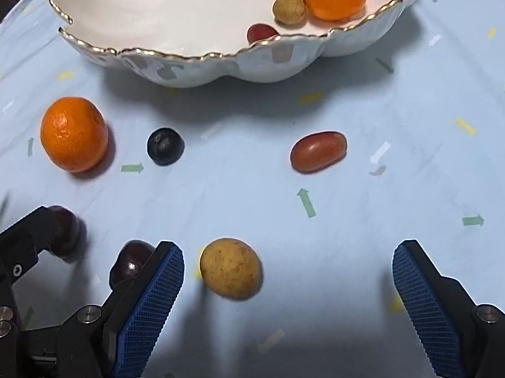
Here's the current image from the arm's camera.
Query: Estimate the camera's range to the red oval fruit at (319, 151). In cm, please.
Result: It's 17.3 cm away.
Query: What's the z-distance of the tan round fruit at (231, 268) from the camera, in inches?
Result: Estimated at 5.3 in.
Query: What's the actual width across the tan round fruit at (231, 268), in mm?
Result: roughly 29 mm
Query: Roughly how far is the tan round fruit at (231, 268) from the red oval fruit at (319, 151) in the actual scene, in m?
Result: About 0.074 m, straight-line.
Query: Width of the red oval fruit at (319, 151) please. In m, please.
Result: Looks like 0.019 m.
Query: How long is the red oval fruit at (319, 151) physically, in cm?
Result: Maybe 3.2 cm.
